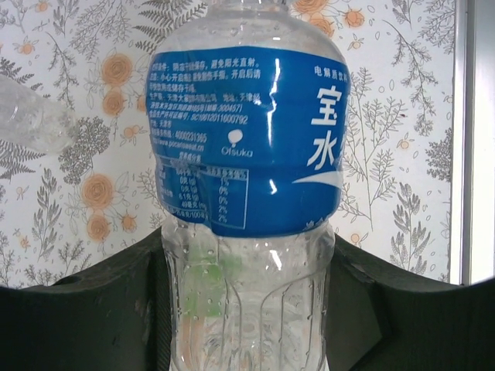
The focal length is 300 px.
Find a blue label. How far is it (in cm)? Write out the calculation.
Pixel: (248, 119)
Edges: (247, 47), (247, 236)
Size in the image = 236 - 47 = 189 px
Physical size ≈ 4.2 cm
Depth = focal length · physical size / size in the image = 300 · 4.2 / 189 = 6.7 cm
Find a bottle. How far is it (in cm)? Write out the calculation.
Pixel: (45, 120)
Edges: (19, 144), (42, 97)
Size in the image = √((42 - 19)² + (144 - 97)²) = 52 px
Physical size ≈ 5.7 cm
Depth = focal length · physical size / size in the image = 300 · 5.7 / 52 = 32.9 cm
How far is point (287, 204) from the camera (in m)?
0.069
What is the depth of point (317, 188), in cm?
7.2
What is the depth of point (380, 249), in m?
0.302
